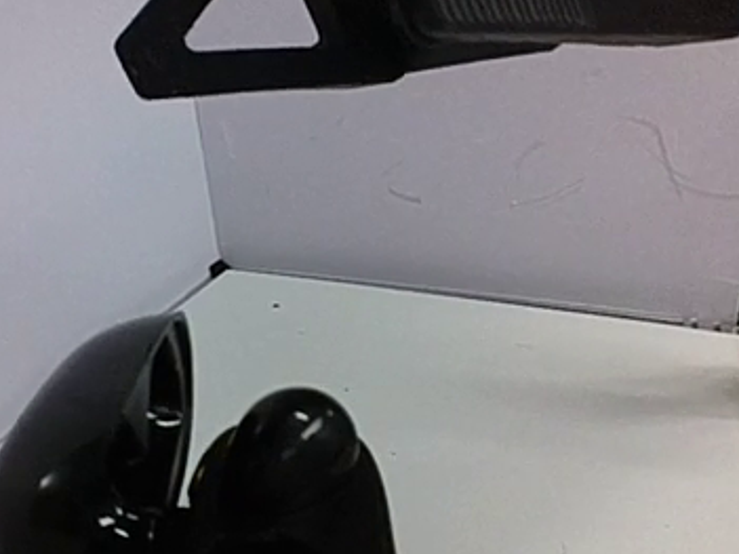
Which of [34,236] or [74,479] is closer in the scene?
[74,479]

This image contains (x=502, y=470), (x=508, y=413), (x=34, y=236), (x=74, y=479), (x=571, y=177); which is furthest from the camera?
(x=571, y=177)

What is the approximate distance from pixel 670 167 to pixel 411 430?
0.436 meters

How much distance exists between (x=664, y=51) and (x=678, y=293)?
29.4cm

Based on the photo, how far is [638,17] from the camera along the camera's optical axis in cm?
10.7

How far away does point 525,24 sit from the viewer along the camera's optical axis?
0.311ft

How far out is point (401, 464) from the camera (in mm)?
615

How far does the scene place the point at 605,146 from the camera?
2.647 feet

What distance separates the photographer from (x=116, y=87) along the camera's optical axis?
2.679ft

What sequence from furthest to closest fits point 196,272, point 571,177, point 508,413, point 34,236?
point 196,272 > point 571,177 > point 34,236 > point 508,413

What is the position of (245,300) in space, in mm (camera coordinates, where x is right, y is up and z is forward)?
(-164, -31, 939)

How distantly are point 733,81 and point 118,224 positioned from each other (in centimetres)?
75.3

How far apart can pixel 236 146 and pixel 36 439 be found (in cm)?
95.5

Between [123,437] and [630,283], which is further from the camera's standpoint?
[630,283]

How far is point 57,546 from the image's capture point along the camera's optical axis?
2.23 inches

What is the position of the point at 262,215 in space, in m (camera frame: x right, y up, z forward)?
(-0.153, 0.087, 1.013)

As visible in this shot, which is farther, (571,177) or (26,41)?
(571,177)

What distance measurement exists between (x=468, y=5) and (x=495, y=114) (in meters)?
0.778

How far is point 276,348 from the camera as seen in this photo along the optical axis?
2.675 ft

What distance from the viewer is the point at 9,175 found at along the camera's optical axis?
67.8 cm

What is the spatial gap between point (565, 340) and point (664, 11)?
706 millimetres

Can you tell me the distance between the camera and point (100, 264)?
82.5 cm

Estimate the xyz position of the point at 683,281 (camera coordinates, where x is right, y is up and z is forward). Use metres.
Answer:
(0.390, -0.003, 0.835)
